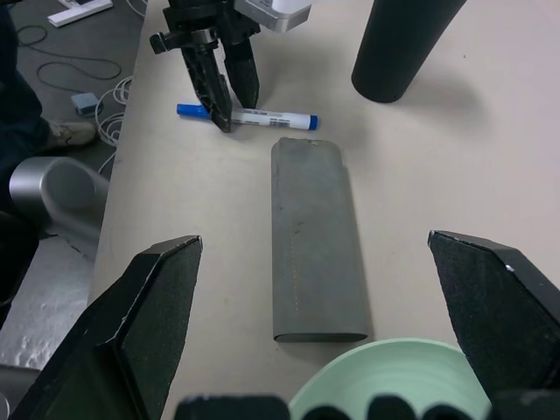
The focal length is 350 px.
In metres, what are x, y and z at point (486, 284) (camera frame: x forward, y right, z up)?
(0.076, 0.047, -0.016)

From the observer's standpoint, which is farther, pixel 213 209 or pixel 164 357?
pixel 213 209

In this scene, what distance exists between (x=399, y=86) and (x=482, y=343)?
0.289 meters

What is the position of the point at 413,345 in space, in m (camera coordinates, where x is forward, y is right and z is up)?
(0.193, 0.077, -0.075)

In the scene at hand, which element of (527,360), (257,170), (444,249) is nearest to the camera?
(527,360)

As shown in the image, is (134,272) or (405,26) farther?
(405,26)

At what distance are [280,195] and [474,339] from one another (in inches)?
6.87

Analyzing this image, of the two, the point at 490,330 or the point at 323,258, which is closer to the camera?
the point at 490,330

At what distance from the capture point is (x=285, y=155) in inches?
10.23

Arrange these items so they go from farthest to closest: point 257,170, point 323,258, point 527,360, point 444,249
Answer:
point 257,170 → point 323,258 → point 444,249 → point 527,360

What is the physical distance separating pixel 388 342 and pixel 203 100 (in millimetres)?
209

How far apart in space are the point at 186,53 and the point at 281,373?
218 mm

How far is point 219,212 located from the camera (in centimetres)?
24.2

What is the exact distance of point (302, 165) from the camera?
10.19 inches

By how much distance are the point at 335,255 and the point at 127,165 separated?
0.531 ft

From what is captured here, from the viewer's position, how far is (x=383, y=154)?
29.0 centimetres

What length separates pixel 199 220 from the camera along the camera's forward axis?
23.8 cm

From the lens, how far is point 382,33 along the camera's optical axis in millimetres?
287

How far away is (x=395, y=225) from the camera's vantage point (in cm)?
25.3

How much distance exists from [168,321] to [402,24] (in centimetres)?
29.1

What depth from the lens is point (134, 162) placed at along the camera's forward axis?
0.831ft

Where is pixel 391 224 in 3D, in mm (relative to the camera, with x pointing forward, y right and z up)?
(253, 85, -10)

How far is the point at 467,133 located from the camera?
319 mm
